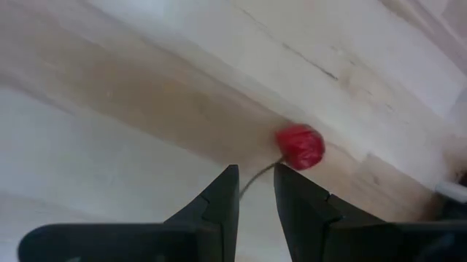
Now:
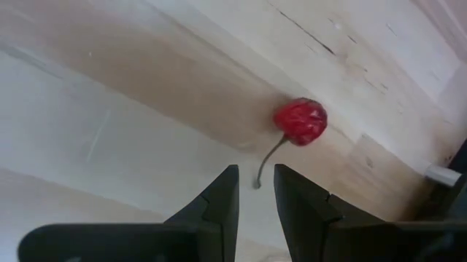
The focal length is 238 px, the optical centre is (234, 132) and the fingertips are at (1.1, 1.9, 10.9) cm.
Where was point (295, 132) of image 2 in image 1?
[297, 156]
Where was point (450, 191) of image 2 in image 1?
[461, 206]
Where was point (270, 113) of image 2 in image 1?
[273, 137]
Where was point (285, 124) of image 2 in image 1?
[286, 148]
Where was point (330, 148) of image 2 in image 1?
[334, 167]
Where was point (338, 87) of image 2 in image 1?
[342, 110]
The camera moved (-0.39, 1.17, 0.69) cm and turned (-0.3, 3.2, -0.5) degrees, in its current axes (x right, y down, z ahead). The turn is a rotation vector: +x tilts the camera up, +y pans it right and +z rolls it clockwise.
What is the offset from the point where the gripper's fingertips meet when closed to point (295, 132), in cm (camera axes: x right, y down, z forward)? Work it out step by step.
Same point in image 1: (297, 156)
Lens distortion: small
Corrected for the turn = (297, 156) rotated by (0.3, -3.2, 0.5) degrees = (283, 155)
Shift in y = 155 − 132 = 23 px
Pixels from centre = 155 − 132 = 23 px
Depth = (focal length × move down − pixels from centre × move ahead) / shift = (238 × 1.17 − 23 × 0.69) / 23 = (278.46 − 15.87) / 23 = 262.59 / 23 = 11.4 cm
Right of the camera = (x − centre x) × depth / focal length = (295 − 234) × 11.4 / 238 = 2.9 cm
Down from the camera = (y − centre y) × depth / focal length = (132 − 132) × 11.4 / 238 = 0.0 cm
Offset = (right, down, depth) − fingertips = (2.9, 0.0, 11.4) − (1.1, 1.9, 10.9) = (1.8, -1.9, 0.5) cm
Would closing now pinch that exact spot? maybe
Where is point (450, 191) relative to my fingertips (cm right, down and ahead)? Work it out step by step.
Same point in image 1: (461, 206)
Lens distortion: small
Corrected for the turn = (461, 206) rotated by (0.3, -3.2, 0.5) degrees = (436, 203)
Shift in x = 436 − 450 = -14 px
Pixels from centre = 436 − 234 = 202 px
Depth = (focal length × move right − pixels from centre × move ahead) / shift = (238 × (-0.39) − 202 × 0.69) / (-14) = (-92.82 − 139.38) / (-14) = -232.2 / (-14) = 16.6 cm
Right of the camera ≈ 15.3 cm
Down from the camera ≈ 4.1 cm
Offset = (right, down, depth) − fingertips = (15.3, 4.1, 16.6) − (1.1, 1.9, 10.9) = (14.2, 2.2, 5.7) cm
Would closing now pinch that exact spot? no
